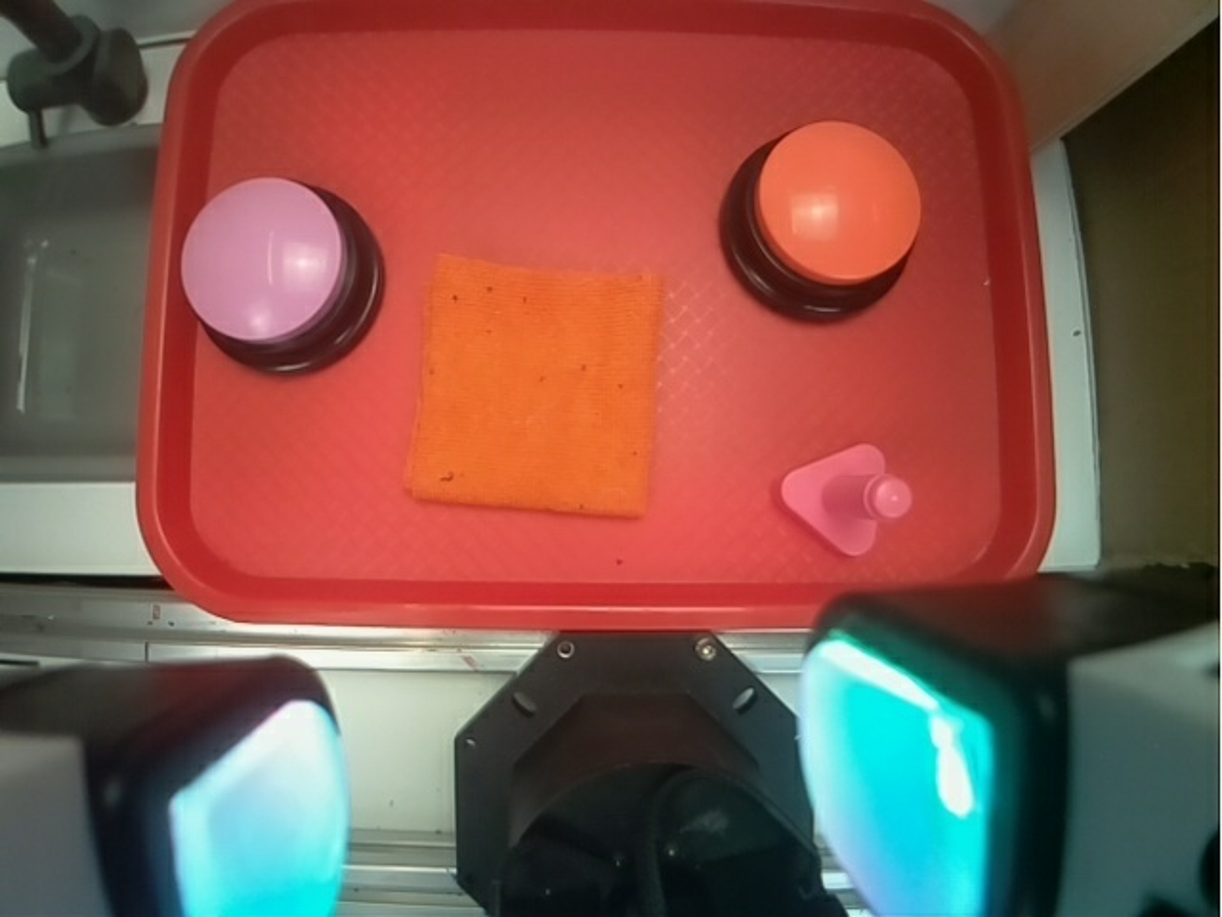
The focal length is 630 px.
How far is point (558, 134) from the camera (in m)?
0.289
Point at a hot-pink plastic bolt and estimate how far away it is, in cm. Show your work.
Pixel: (850, 499)
Edges: (811, 528), (883, 457)
Apparent span = sqrt((883 - 811)^2 + (528 - 457)^2) = 101 px
Real span ≈ 4.6 cm
Depth = focal length * real span / apparent span = 630 * 4.6 / 101 = 28.7 cm
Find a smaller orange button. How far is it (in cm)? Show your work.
Pixel: (833, 201)
Edges: (753, 204), (921, 204)
Apparent span = 921 - 753 = 168 px
Real span ≈ 7.2 cm
Depth = focal length * real span / apparent span = 630 * 7.2 / 168 = 27.0 cm
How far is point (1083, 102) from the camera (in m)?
0.255
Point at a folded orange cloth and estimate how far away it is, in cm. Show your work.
Pixel: (539, 384)
Edges: (525, 509), (548, 271)
Apparent span = sqrt((548 - 525)^2 + (509 - 271)^2) = 239 px
Real span ≈ 10.2 cm
Depth = focal length * real span / apparent span = 630 * 10.2 / 239 = 26.9 cm
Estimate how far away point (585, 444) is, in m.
0.272
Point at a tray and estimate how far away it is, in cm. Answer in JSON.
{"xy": [573, 574], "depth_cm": 27.8}
